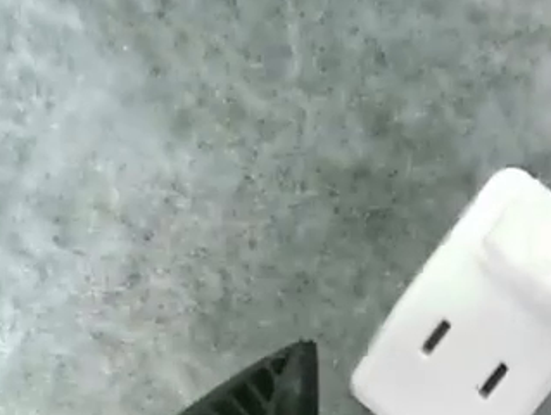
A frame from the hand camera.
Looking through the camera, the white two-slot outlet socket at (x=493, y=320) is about 11.6 centimeters away.
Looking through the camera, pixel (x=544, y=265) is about 10.5 centimeters away.
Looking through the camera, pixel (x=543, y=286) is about 10.8 centimeters away.
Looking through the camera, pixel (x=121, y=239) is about 16.9 centimeters away.
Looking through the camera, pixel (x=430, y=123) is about 15.0 centimeters away.
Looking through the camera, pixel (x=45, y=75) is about 17.5 centimeters away.
